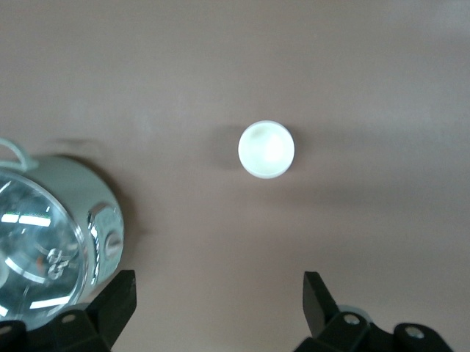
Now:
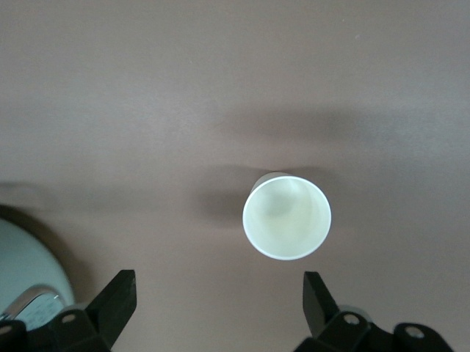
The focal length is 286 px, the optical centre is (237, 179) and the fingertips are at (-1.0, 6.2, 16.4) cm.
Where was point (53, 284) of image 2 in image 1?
[112, 204]
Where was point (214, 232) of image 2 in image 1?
[221, 173]
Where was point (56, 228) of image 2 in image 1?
[110, 172]
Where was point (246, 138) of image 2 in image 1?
[242, 107]
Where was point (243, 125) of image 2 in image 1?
[240, 97]
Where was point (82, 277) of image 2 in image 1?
[129, 208]
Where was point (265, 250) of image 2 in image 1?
[255, 169]
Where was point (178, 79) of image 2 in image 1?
[196, 66]
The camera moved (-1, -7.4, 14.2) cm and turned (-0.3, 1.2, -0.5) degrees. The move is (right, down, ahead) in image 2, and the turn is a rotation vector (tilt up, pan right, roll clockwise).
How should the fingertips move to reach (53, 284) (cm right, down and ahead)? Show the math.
Match in image 1: (112, 204)
Lens distortion: small
Corrected for the turn = (112, 204) rotated by (0.3, -1.2, 0.5) degrees = (105, 202)
Disparity in y = 202 − 284 = -82 px
Pixels from centre = 202 − 179 = 23 px
Depth = (focal length × move down − pixels from centre × move ahead) ÷ disparity = (286 × (-7.4) − 23 × 14.2) ÷ (-82) = (-2116.4 − 326.6) ÷ (-82) = -2443 ÷ (-82) = 29.8 cm
Right of the camera ≈ -19.4 cm
Down from the camera ≈ 11.1 cm
From the fingertips = (right, down, depth) − fingertips = (-19.4, 11.1, 29.8) − (-1.0, 6.2, 16.4) = (-18.4, 4.9, 13.4) cm
Between the fingers? no
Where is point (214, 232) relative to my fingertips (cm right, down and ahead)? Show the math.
Match in image 1: (221, 173)
Lens distortion: small
Corrected for the turn = (221, 173) rotated by (0.3, -1.2, 0.5) degrees = (215, 171)
Disparity in y = 171 − 232 = -61 px
Pixels from centre = 171 − 179 = -8 px
Depth = (focal length × move down − pixels from centre × move ahead) ÷ disparity = (286 × (-7.4) − (-8) × 14.2) ÷ (-61) = (-2116.4 − (-113.6)) ÷ (-61) = -2002.8 ÷ (-61) = 32.8 cm
Right of the camera = (x − centre x) × depth ÷ focal length = (214 − 237) × 32.8 ÷ 286 = -2.6 cm
Down from the camera = (y − centre y) × depth ÷ focal length = (232 − 179) × 32.8 ÷ 286 = 6.1 cm
From the fingertips = (right, down, depth) − fingertips = (-2.6, 6.1, 32.8) − (-1.0, 6.2, 16.4) = (-1.6, -0.1, 16.4) cm
Between the fingers? no
